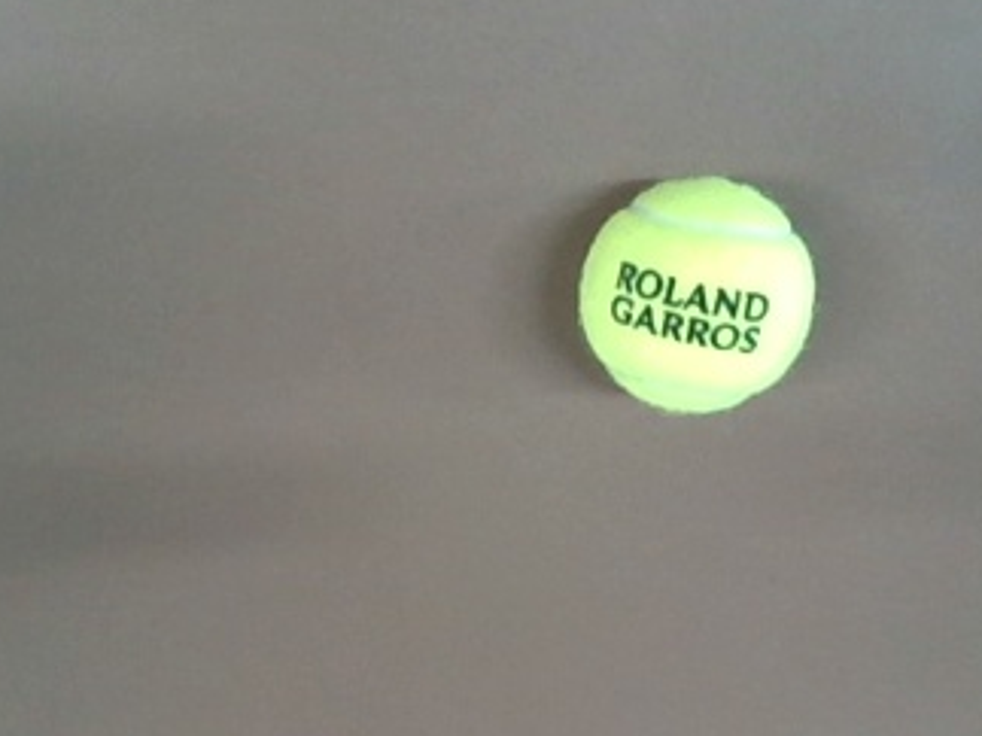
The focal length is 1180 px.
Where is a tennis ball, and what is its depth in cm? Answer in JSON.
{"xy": [694, 299], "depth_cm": 31.8}
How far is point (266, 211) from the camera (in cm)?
36.9
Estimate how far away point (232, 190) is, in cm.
36.6
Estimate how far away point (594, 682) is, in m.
0.44
